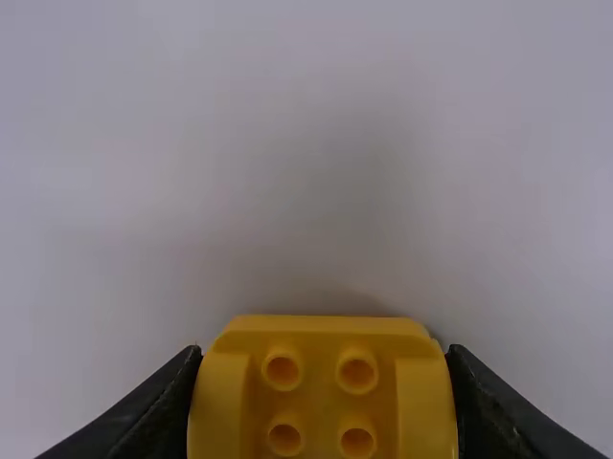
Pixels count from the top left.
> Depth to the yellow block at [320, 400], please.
Around 8.1 cm
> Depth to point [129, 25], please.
Around 9.1 cm
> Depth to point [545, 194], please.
Around 9.0 cm
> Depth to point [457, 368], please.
Around 8.5 cm
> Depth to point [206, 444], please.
Around 7.7 cm
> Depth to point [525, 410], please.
Around 6.6 cm
